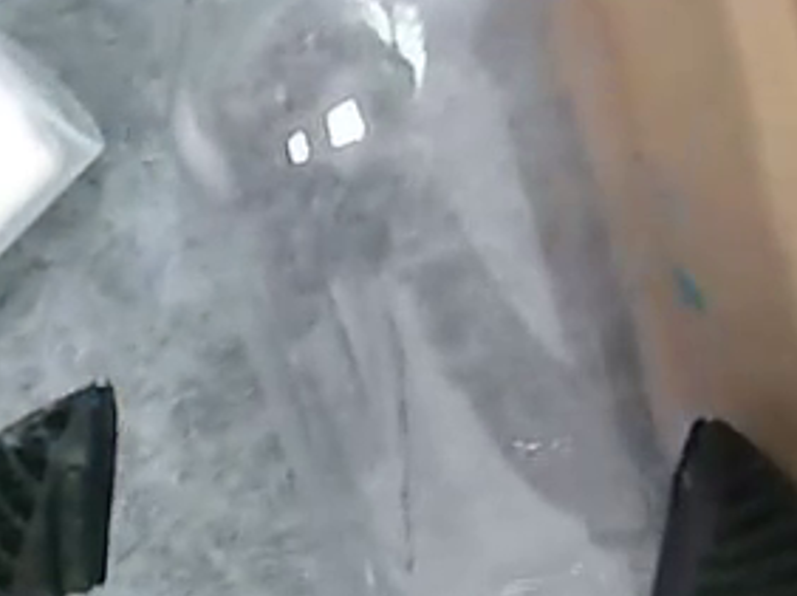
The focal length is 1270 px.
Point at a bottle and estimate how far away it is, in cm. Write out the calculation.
Position in the image: (368, 122)
Opposite edges: (254, 356), (563, 286)
Size in the image = √((563 - 254)² + (356 - 286)²) = 317 px
True size ≈ 3.9 cm
Depth = focal length · true size / size in the image = 1270 · 3.9 / 317 = 15.6 cm
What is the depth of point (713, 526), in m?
0.11
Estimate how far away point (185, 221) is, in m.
0.15
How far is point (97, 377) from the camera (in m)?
0.16
